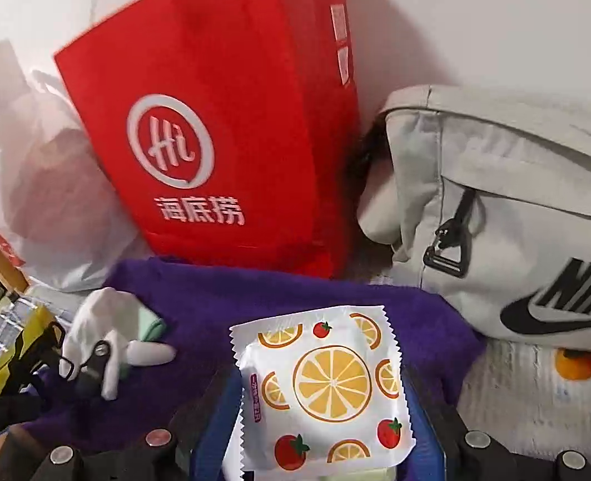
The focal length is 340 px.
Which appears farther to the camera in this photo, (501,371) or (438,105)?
(501,371)

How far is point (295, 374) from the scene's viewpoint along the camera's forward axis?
0.363 feet

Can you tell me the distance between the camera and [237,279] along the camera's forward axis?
29.4 cm

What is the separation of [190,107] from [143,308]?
0.20 metres

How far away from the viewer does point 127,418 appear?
9.26 inches

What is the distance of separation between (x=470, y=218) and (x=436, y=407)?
15.3 centimetres

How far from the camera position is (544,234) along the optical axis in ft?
0.56

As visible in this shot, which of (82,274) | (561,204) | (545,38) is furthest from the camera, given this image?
(82,274)

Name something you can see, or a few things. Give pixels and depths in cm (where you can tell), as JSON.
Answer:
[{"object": "yellow pouch", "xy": [16, 351]}, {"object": "grey Nike bag", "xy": [562, 219], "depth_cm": 16.2}]

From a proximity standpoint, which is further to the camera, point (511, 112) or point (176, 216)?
point (176, 216)

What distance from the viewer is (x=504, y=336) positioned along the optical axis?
0.712 ft

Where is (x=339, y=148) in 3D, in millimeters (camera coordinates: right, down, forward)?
(33, -71, 257)

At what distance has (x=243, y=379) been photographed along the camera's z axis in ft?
0.37

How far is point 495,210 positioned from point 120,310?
0.33 m

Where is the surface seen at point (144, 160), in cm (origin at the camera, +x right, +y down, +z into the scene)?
(-12.9, -7.1, 27.0)

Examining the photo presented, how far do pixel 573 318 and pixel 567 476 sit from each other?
0.617 feet

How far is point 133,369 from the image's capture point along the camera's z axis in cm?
27.2

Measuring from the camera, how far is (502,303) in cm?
20.3
